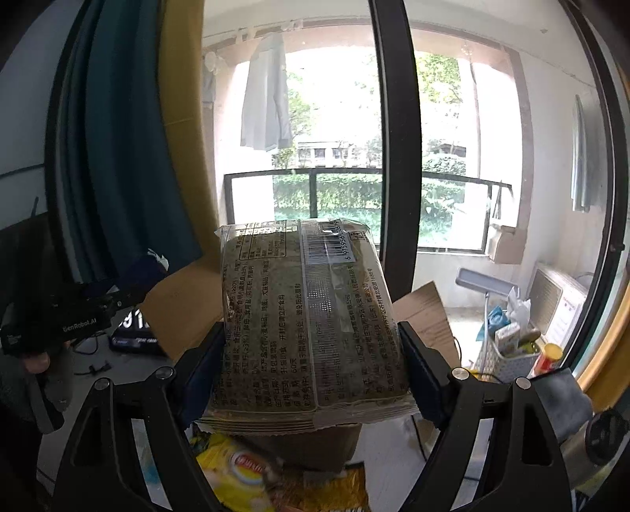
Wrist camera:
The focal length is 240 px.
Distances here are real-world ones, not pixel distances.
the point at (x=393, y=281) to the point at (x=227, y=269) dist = 41.4 centimeters
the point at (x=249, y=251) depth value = 12.7 centimeters
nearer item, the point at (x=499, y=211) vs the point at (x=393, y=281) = The point at (x=393, y=281)
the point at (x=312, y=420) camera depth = 8.4 centimeters
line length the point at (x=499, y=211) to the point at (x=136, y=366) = 242.8 centimeters
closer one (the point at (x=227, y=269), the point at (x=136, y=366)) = The point at (x=227, y=269)
